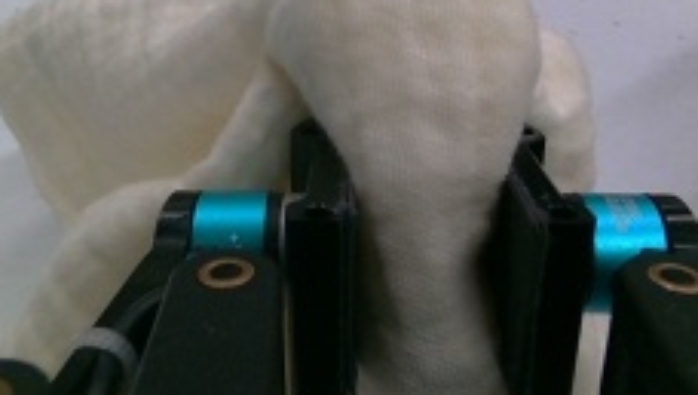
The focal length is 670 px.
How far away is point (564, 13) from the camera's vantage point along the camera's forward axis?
329 millimetres

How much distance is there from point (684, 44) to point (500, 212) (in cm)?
29.5

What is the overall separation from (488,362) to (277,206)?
0.115ft

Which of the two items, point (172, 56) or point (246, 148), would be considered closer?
point (246, 148)

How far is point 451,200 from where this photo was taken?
0.287ft

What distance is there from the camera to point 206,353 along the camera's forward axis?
2.33 inches

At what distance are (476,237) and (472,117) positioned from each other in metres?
0.016

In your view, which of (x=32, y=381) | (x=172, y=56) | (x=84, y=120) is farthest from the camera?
(x=84, y=120)

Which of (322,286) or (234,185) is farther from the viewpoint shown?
(234,185)

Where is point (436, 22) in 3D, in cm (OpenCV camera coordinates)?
(1.1, -2.3, 8.5)

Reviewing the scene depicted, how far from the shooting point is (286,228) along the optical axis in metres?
0.077

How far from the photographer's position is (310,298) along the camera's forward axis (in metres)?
0.079

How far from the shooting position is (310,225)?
7.6 cm

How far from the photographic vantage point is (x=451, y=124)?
0.282ft

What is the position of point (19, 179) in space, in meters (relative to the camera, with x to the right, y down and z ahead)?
(-0.113, -0.006, 0.227)

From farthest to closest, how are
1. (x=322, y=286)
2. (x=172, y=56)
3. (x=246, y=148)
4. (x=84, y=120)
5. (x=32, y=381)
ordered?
(x=84, y=120)
(x=172, y=56)
(x=246, y=148)
(x=322, y=286)
(x=32, y=381)

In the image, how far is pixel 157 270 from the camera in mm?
77

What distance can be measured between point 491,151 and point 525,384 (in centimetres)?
2.9

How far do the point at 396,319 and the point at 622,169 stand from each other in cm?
21.4

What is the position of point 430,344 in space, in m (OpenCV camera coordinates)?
(0.011, 0.019, 0.089)

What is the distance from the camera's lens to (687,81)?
0.314 m

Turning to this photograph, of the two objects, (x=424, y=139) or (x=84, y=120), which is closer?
(x=424, y=139)

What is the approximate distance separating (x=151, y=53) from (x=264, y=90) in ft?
0.136
